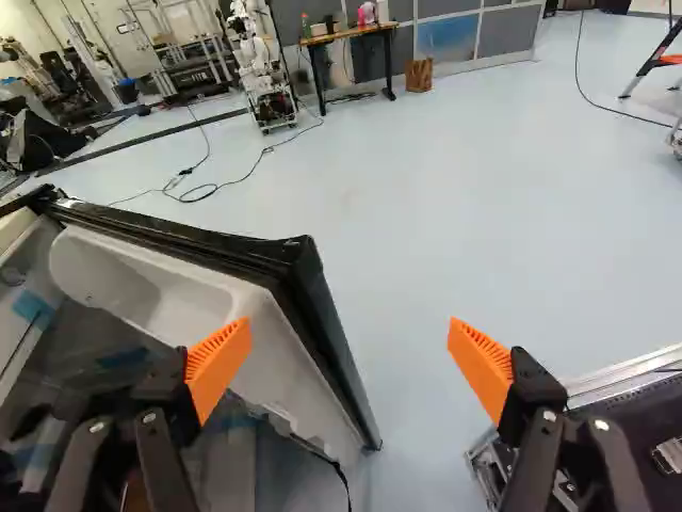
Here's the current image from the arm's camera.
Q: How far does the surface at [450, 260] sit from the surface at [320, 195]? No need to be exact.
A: 1.0 m
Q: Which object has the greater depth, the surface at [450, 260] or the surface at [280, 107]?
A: the surface at [280, 107]
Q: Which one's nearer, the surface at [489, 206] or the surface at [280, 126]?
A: the surface at [489, 206]
